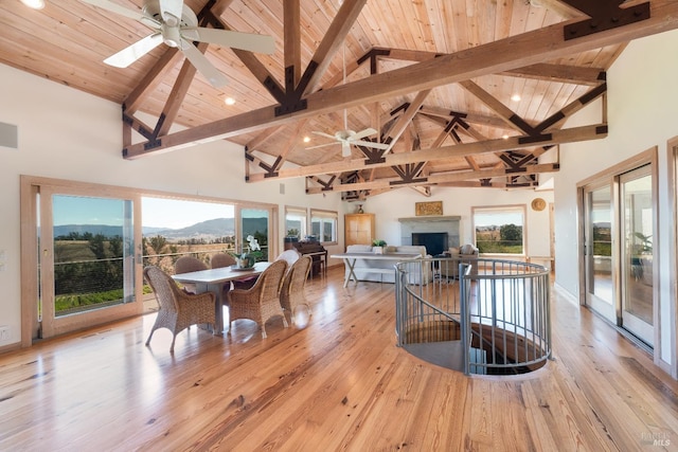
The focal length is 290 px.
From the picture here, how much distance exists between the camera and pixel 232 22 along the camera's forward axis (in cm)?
364

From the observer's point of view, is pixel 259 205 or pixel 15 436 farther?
pixel 259 205

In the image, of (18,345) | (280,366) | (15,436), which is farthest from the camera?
(18,345)

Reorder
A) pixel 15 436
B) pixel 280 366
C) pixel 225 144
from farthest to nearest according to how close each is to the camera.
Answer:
pixel 225 144
pixel 280 366
pixel 15 436

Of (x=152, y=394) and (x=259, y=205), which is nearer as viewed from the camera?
(x=152, y=394)

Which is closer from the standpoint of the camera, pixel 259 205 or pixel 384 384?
pixel 384 384

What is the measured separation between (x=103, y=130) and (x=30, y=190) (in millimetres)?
1219

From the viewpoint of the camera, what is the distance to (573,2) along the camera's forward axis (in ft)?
6.07

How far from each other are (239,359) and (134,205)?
10.5ft

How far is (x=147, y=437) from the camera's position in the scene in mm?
1845

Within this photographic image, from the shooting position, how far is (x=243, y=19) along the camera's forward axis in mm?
3586

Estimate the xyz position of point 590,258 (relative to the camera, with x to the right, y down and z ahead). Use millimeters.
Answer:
(3845, 502, 4457)

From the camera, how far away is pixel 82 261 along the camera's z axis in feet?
13.3

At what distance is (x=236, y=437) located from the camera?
1.84 meters

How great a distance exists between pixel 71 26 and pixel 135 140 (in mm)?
1659

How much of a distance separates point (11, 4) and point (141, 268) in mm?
3355

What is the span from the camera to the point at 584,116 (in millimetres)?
4375

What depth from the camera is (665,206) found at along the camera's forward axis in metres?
2.52

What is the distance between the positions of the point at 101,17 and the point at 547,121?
5600 millimetres

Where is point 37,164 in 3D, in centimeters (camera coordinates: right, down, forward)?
(-367, -75, 355)

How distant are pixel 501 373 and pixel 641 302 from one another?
1.71 m

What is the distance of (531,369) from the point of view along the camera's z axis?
3.48 m

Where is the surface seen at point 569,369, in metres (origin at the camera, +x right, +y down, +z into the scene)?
(2.04, 1.28, 2.59)
